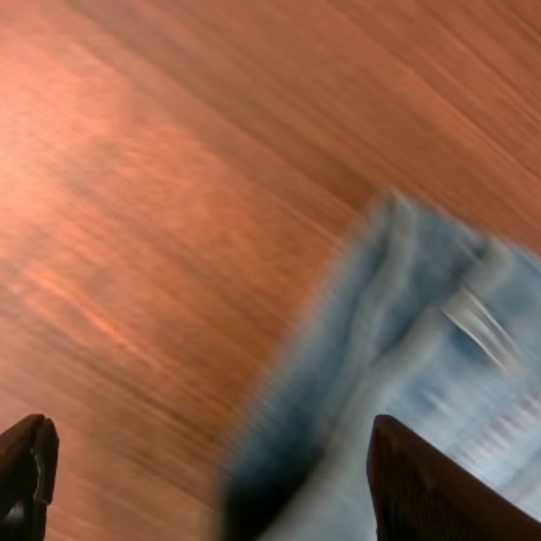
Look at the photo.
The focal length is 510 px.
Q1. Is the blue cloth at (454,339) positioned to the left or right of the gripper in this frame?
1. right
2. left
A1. 1. right

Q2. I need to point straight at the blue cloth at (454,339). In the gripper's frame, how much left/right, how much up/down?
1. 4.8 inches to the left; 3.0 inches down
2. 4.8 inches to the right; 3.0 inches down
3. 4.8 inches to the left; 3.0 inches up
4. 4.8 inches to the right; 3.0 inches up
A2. 2. 4.8 inches to the right; 3.0 inches down

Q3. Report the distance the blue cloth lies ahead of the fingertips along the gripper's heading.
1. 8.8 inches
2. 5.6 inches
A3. 2. 5.6 inches

